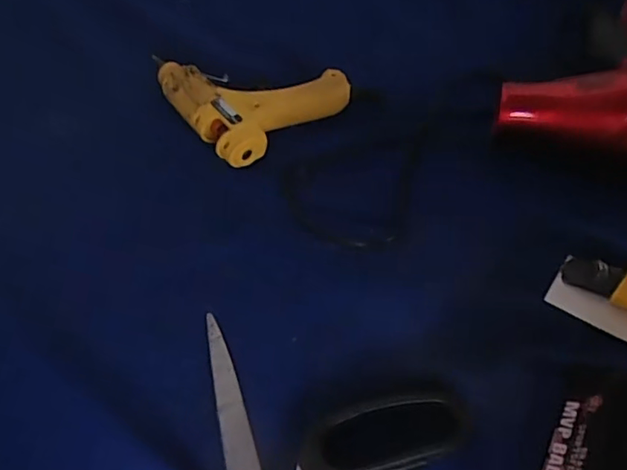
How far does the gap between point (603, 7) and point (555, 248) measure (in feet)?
0.795

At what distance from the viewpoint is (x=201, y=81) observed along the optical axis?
38.3 centimetres

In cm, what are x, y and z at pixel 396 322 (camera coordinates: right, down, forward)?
(4.8, 5.1, 32.4)

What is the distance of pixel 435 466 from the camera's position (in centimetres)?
26.7

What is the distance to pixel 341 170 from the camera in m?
0.381

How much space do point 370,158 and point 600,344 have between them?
183 millimetres

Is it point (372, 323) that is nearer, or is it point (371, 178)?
point (372, 323)

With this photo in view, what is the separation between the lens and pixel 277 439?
0.904 ft

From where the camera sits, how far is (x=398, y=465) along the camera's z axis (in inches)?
10.43

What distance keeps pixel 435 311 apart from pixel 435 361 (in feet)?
0.106

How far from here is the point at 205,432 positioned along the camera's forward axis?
0.918ft

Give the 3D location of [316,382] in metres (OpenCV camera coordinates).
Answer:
(0.002, 0.079, 0.297)

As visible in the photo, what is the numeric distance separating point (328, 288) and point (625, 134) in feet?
0.706

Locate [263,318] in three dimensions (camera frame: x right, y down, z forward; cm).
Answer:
(-2.9, 4.8, 32.1)

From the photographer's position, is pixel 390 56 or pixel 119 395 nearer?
pixel 119 395

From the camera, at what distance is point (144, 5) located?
1.580 ft

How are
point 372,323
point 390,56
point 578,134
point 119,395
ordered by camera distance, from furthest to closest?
point 390,56
point 578,134
point 372,323
point 119,395

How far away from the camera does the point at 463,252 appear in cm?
35.4

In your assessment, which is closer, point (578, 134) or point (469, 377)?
point (469, 377)

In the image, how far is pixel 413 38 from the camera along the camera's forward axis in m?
0.457

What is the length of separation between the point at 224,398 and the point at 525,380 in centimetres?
16.1

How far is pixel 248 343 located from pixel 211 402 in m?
0.038

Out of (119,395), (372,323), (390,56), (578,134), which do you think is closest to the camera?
(119,395)
